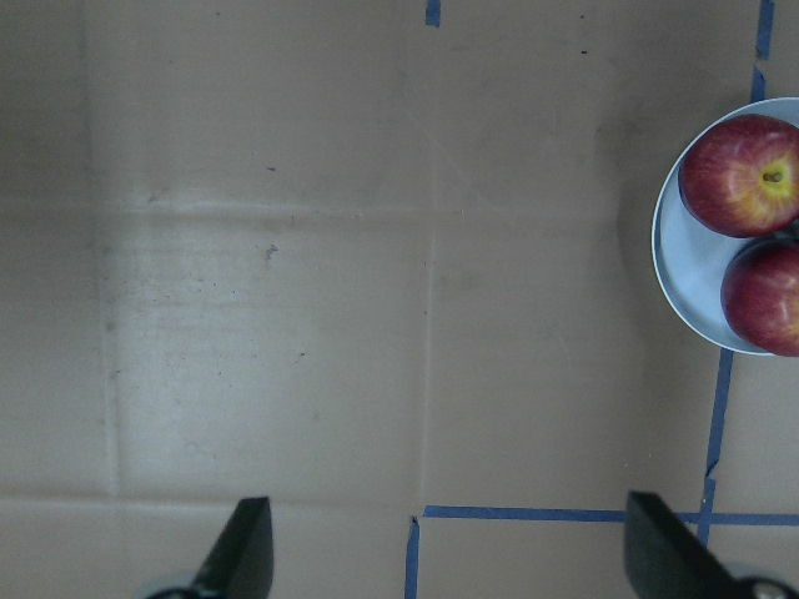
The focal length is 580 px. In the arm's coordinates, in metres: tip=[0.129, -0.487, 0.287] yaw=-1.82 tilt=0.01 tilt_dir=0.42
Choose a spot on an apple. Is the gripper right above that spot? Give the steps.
Apple: at (739, 171)
Spot straight below the gripper: (421, 336)
Gap right in the picture ~ 0.197 m
Gap up in the picture ~ 0.111 m
Picture right, in the arm's axes = (cos(yaw), sin(yaw)) = (cos(-1.82), sin(-1.82)) = (-0.247, -0.969)
Picture up, in the arm's axes = (-sin(yaw), cos(yaw)) = (0.969, -0.247)
Move = gap right * picture right + gap up * picture up = 0.197 * (-0.247, -0.969) + 0.111 * (0.969, -0.247) = (0.059, -0.218) m
New position = tip + move = (0.129, -0.487) + (0.059, -0.218) = (0.188, -0.705) m
Length of the move = sqrt(0.059**2 + (-0.218)**2) = 0.226 m
Lined up (within 0.02 m)? 0.226 >= 0.02, so no
